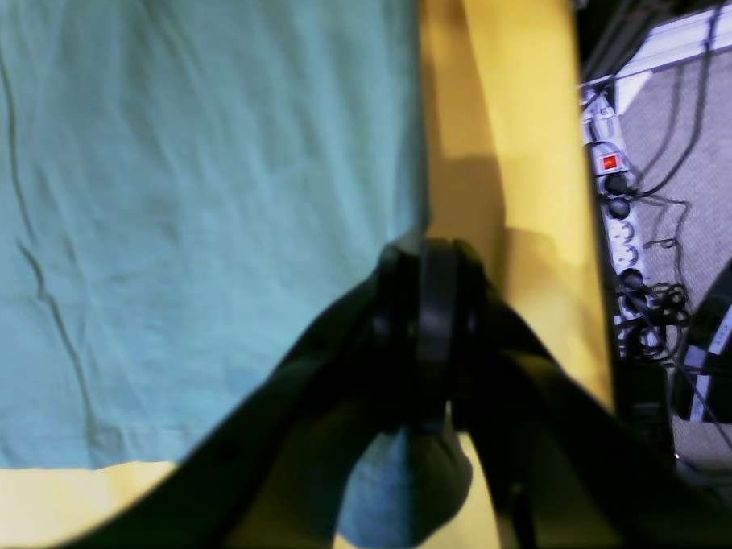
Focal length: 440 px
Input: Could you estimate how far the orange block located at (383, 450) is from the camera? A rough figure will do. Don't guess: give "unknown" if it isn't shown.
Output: unknown
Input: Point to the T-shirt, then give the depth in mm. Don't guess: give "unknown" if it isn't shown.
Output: (139, 232), 211 mm
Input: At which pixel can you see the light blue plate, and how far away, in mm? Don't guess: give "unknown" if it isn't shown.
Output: unknown
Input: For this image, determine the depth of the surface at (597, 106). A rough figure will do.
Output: ~722 mm
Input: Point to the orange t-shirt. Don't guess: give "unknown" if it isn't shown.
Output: unknown
